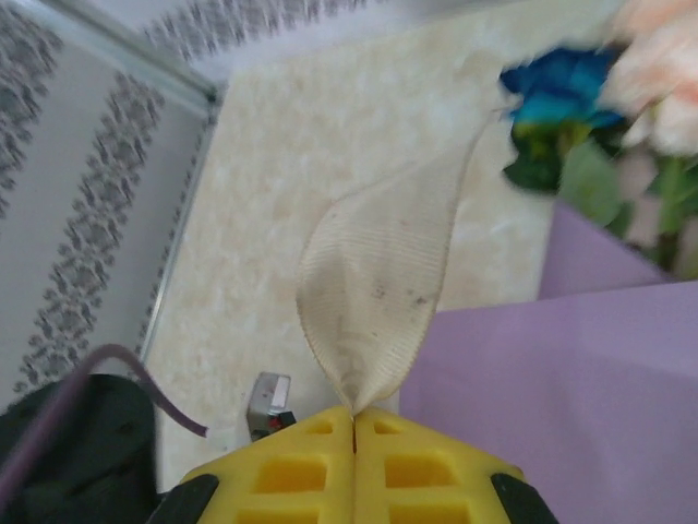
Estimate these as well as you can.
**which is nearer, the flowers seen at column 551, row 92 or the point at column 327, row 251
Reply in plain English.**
The point at column 327, row 251 is closer to the camera.

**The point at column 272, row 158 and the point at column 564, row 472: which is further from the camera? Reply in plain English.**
The point at column 272, row 158 is deeper.

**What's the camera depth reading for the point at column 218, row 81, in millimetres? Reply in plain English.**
The depth is 613mm.

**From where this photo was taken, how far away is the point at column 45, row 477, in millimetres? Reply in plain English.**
142mm or so.

